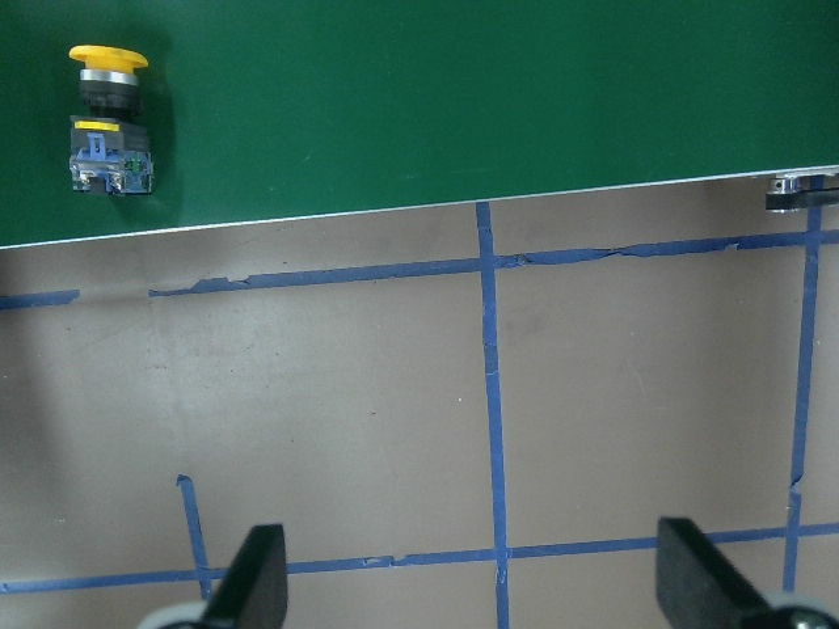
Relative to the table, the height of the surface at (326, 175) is 0.074 m.
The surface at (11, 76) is 0.069 m above the table.
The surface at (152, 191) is 0.074 m above the table.
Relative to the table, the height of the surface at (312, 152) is 0.073 m.
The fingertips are 0.297 m off the table.
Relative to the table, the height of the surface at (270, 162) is 0.072 m.
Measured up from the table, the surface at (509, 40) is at 0.071 m.
